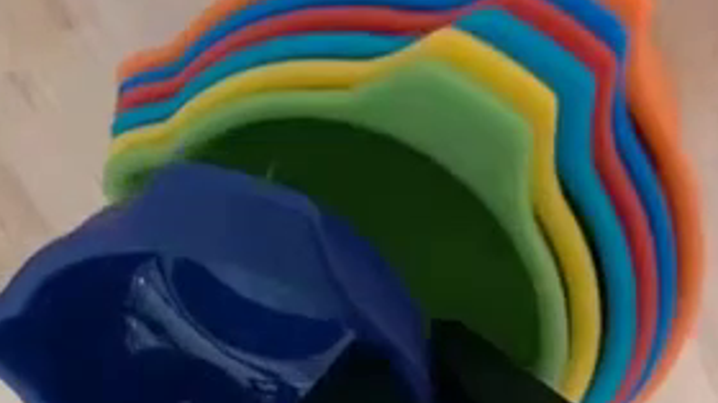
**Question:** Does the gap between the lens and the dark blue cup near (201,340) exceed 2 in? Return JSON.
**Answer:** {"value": true}

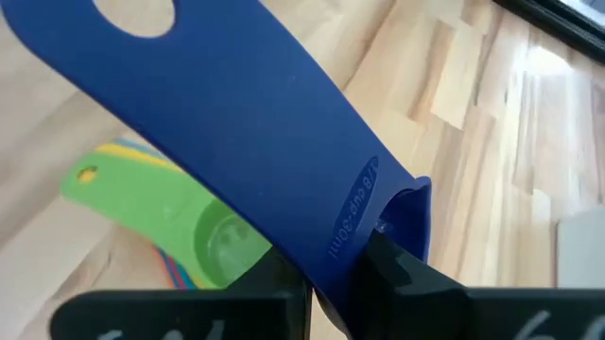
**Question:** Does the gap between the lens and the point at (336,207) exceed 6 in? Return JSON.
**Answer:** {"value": false}

